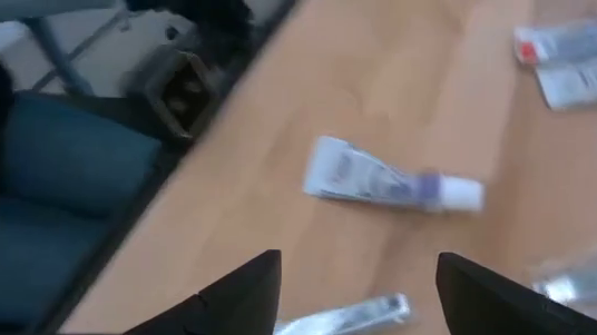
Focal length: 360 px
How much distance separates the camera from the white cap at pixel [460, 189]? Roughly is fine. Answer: 0.18 metres.
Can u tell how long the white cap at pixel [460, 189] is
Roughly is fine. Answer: 0.02 metres.
